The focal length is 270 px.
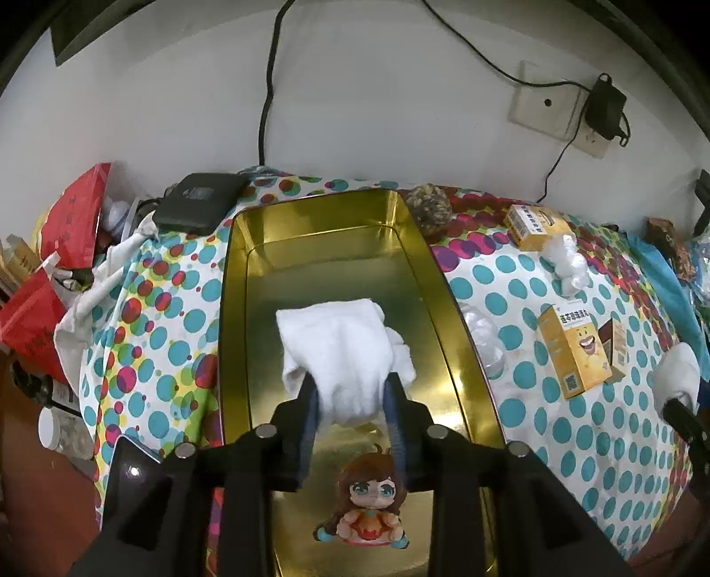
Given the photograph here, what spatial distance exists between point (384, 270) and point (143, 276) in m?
0.267

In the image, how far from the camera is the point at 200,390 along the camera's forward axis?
18.6 centimetres

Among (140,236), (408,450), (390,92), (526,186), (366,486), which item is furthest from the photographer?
(526,186)

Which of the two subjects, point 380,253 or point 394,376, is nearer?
point 394,376

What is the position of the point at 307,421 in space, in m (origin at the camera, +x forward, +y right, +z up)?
(0.084, -0.014, -0.039)

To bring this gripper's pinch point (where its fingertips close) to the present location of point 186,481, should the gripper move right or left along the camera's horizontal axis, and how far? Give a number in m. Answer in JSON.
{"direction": "left", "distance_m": 0.043}

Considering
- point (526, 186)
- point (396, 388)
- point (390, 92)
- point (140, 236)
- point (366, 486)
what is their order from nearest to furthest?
point (396, 388) < point (366, 486) < point (390, 92) < point (140, 236) < point (526, 186)

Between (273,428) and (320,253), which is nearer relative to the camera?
(273,428)

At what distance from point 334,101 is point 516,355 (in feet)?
1.071

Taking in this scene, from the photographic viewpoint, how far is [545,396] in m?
0.184

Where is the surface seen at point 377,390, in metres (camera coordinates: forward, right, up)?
(0.113, 0.012, -0.038)

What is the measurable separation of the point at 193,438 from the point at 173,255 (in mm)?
207

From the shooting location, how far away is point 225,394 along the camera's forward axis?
0.146m

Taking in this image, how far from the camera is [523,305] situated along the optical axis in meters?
0.232

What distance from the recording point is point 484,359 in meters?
0.174

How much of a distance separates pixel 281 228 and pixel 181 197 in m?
0.177

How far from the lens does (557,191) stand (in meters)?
0.295

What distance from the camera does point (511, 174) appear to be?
29.6 cm

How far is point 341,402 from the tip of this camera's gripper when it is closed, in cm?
2.3

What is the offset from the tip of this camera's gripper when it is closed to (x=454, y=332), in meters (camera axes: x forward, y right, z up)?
(0.049, 0.074, 0.014)

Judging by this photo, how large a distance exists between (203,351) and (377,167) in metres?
0.296

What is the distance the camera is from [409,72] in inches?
8.25

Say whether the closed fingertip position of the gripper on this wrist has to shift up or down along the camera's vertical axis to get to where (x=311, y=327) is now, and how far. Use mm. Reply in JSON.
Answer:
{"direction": "up", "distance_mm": 24}

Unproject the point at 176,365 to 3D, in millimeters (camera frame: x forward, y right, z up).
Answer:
(208, -156, -56)

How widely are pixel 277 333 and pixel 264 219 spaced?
10.9 cm

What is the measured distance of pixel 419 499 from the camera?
14.8 centimetres

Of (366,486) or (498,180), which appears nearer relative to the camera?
(366,486)
